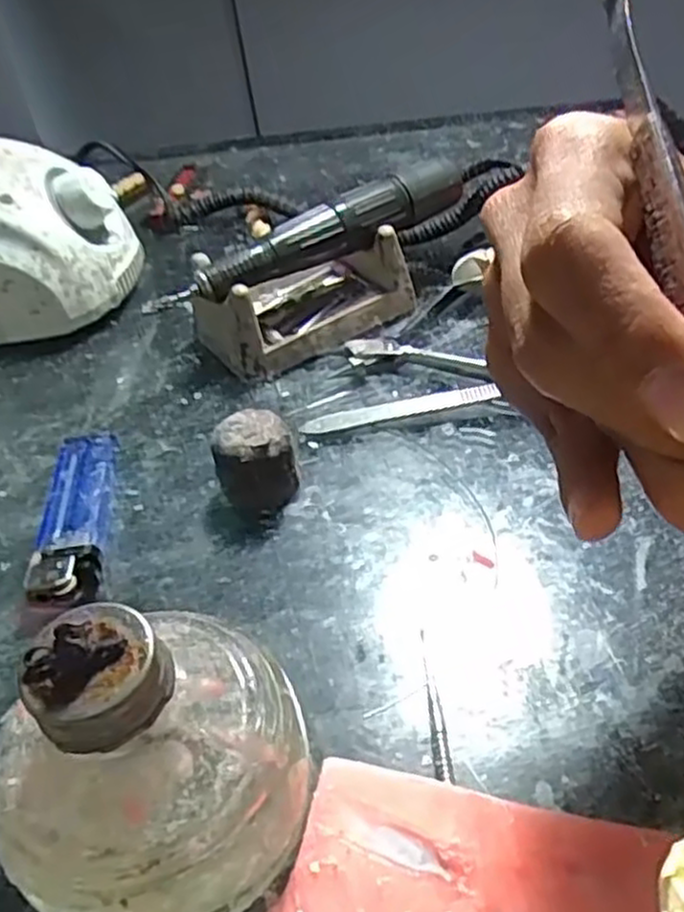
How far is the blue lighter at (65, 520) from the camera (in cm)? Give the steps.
Opposite edges: (90, 435), (58, 606)
Actual size ≈ 6.7 cm
Size in pixels = sqrt((90 - 58)^2 + (606 - 435)^2) = 174 px
Focal length ≈ 770 px
Distance = focal length * actual size / size in pixels = 770 * 6.7 / 174 = 29.6 cm
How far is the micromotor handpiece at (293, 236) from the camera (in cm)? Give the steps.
Opposite edges: (147, 311), (461, 171)
Actual size ≈ 16.4 cm
Size in pixels = sqrt((461 - 147)^2 + (311 - 171)^2) = 344 px
Distance = focal length * actual size / size in pixels = 770 * 16.4 / 344 = 36.7 cm
